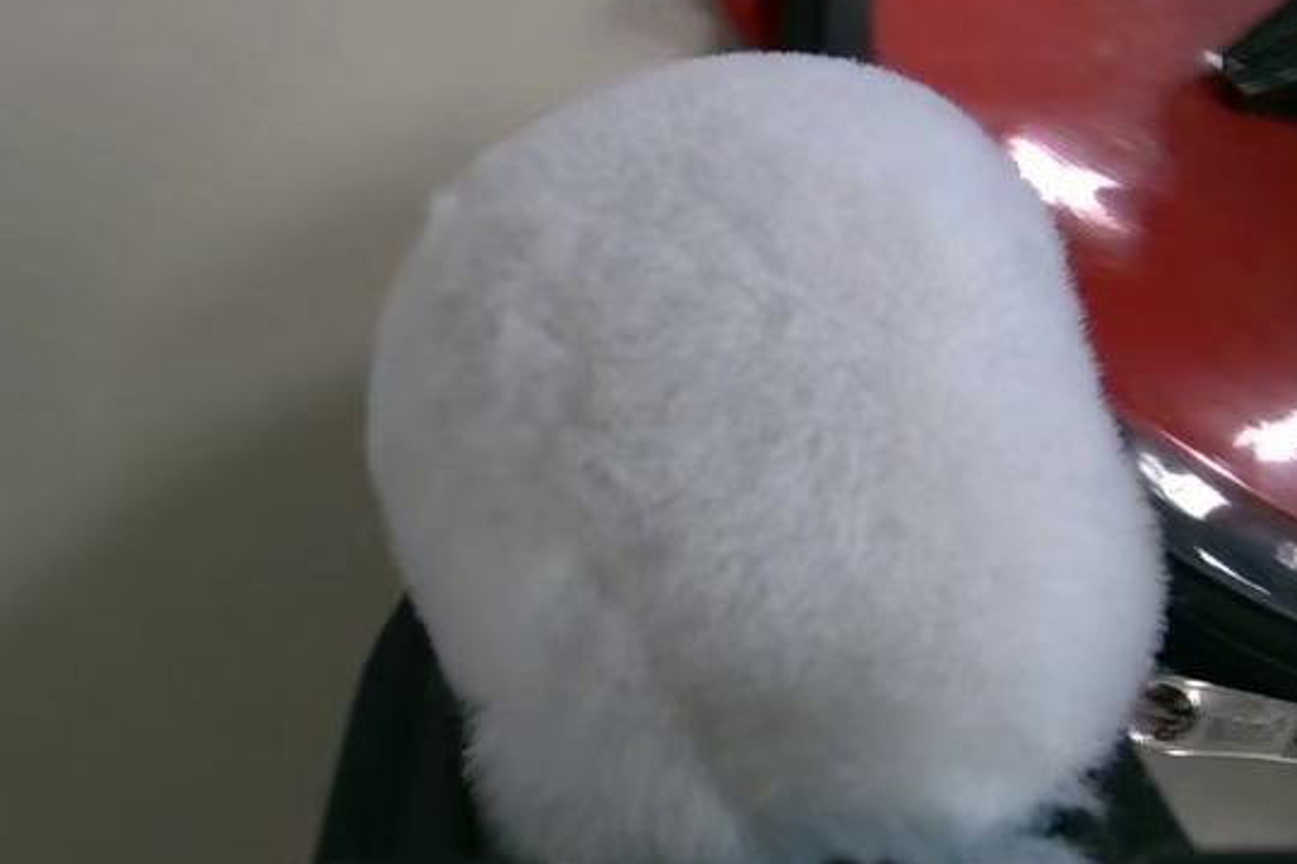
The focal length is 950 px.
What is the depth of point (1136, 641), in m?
0.064
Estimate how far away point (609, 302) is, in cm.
6.3
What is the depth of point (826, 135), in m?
0.067
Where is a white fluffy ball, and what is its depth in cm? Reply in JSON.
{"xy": [768, 499], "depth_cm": 5.9}
